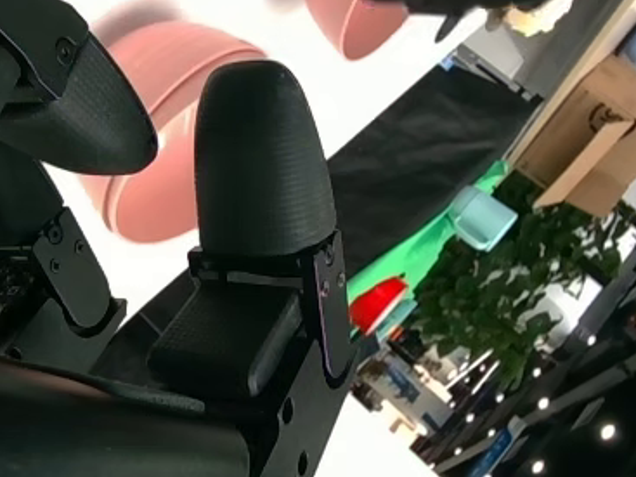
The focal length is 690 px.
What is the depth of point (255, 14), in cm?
42.1
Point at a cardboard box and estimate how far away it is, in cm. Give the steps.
Pixel: (616, 124)
Edges: (563, 104), (635, 175)
Size in pixels = √((635 - 563)² + (175 - 104)²) = 101 px
Real size ≈ 30.1 cm
Depth = focal length · real size / size in pixels = 690 · 30.1 / 101 = 205.6 cm
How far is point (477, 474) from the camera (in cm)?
504.9
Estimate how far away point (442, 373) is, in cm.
491.2
